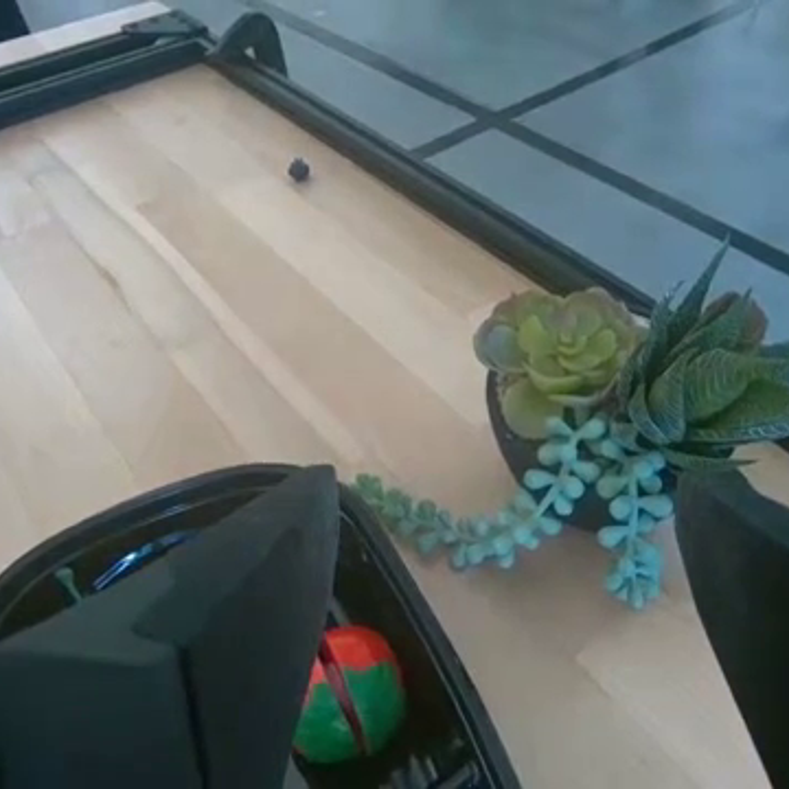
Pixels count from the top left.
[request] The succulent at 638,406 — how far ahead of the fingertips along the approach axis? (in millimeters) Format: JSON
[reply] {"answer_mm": 129}
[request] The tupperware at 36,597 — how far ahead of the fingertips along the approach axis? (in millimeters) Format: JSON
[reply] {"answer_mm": 115}
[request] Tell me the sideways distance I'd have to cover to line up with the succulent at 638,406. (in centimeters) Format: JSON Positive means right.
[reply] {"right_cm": 5.4}
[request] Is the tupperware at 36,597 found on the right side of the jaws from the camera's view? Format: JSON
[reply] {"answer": false}
